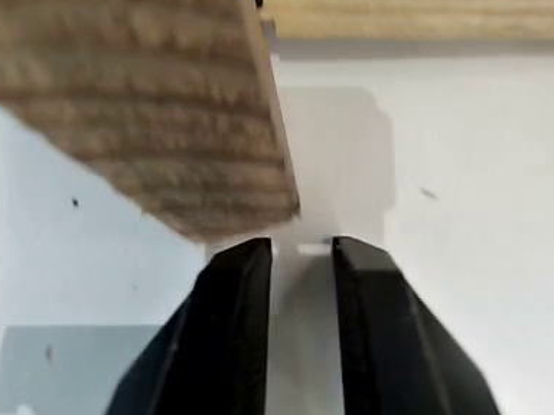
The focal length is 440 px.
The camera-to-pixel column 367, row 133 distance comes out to 0.112 m.
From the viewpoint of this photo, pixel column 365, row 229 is 0.105 m away.
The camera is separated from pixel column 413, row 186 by 0.108 m.
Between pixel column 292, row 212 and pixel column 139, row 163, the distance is 0.040 m.
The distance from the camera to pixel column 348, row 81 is 0.116 m.
